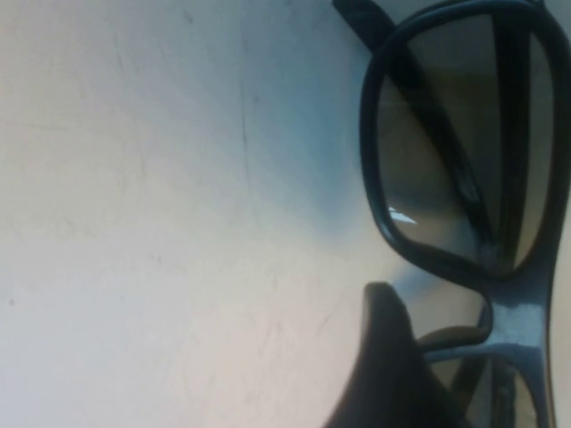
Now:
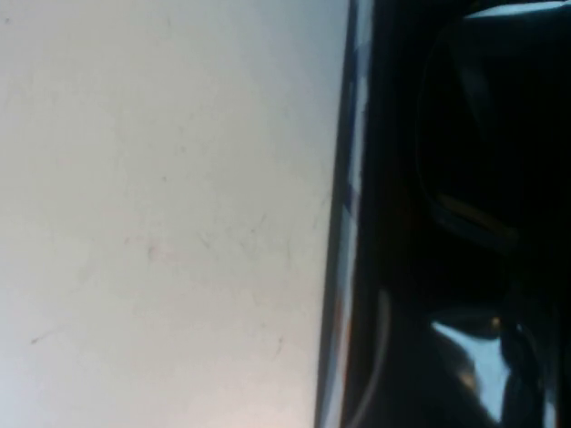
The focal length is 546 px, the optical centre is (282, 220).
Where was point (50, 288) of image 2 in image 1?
out of view
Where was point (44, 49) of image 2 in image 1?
out of view
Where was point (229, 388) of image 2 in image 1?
out of view
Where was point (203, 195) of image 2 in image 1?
out of view
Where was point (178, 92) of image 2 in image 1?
out of view
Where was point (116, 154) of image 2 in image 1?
out of view
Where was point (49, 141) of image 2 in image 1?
out of view
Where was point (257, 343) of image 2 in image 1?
out of view
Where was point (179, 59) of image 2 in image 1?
out of view
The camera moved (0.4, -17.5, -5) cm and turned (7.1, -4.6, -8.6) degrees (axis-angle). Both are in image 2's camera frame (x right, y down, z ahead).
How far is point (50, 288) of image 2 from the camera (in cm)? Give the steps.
In image 1: out of view, so can't triangulate
Estimated depth ~ 16.0 cm
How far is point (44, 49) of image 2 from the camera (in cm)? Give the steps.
In image 1: out of view, so can't triangulate
Estimated depth ~ 14.7 cm
